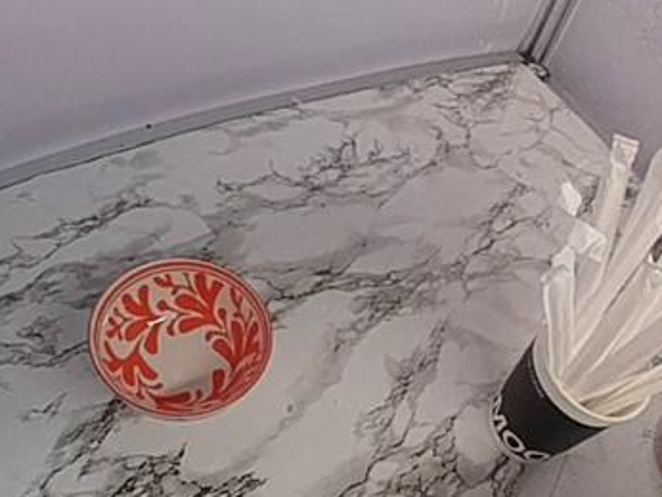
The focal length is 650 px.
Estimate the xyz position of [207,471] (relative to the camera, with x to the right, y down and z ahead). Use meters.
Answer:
(-0.079, 0.144, 0.394)

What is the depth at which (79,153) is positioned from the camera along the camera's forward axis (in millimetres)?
544

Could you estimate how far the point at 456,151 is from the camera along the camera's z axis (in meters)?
0.650

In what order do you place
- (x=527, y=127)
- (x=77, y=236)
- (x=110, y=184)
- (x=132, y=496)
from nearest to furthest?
(x=132, y=496)
(x=77, y=236)
(x=110, y=184)
(x=527, y=127)

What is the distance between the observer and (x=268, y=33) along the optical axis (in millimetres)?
602

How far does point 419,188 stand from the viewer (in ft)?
1.980

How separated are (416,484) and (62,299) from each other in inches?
11.39

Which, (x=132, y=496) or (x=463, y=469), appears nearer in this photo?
(x=132, y=496)

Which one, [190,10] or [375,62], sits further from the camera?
[375,62]

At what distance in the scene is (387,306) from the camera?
508 millimetres

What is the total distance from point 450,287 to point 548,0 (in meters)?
0.485

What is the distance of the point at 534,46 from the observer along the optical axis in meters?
0.842

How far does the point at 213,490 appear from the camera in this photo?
0.387m

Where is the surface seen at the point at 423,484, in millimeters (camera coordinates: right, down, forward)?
(67, 160, 421)

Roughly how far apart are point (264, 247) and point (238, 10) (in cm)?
22.3

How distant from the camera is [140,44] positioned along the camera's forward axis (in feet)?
1.730

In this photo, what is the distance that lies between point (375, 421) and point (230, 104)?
1.148 ft

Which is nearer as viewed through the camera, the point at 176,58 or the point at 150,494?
the point at 150,494

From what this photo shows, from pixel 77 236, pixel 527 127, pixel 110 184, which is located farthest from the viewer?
pixel 527 127

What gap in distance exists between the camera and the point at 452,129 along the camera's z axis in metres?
0.675

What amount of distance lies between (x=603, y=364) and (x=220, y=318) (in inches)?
9.91

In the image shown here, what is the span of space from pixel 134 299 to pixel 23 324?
0.095 metres

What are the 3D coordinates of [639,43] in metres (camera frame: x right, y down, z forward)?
(0.388, -0.262, 0.727)
